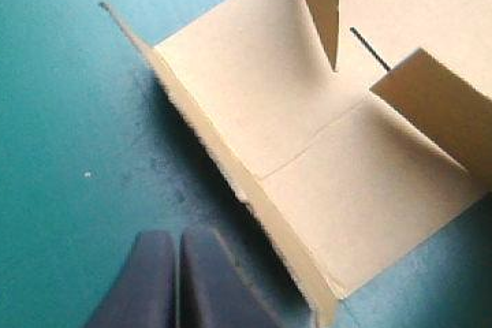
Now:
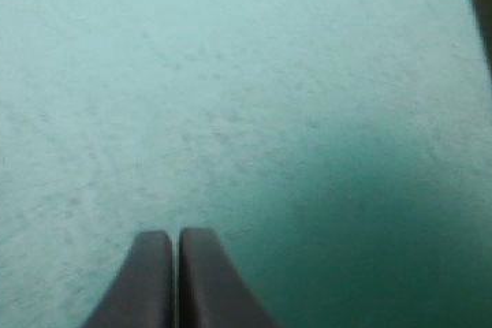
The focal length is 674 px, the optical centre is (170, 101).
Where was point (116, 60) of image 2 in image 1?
out of view
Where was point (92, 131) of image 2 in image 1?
out of view
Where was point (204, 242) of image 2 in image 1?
on the gripper
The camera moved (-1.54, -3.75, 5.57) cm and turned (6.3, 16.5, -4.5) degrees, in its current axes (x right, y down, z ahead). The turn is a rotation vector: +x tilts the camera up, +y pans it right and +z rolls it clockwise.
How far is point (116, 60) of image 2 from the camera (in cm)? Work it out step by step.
Match in image 1: out of view, so can't triangulate
Depth ≈ 36.8 cm
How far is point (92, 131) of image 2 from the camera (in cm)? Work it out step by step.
Match in image 1: out of view, so can't triangulate
Depth ≈ 34.9 cm
